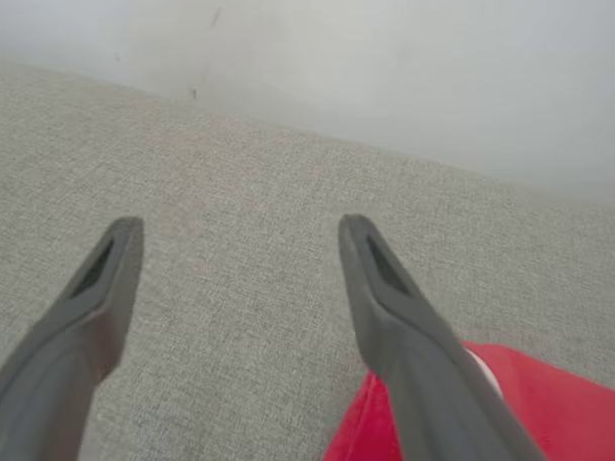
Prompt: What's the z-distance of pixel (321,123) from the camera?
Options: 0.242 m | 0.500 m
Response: 0.500 m

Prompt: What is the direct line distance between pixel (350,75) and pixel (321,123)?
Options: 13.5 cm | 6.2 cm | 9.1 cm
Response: 6.2 cm

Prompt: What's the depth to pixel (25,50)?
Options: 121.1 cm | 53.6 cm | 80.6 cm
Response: 53.6 cm

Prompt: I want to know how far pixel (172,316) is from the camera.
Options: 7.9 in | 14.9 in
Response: 7.9 in

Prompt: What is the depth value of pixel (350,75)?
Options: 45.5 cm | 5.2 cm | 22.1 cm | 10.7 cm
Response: 45.5 cm

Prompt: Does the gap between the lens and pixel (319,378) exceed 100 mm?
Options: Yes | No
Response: Yes

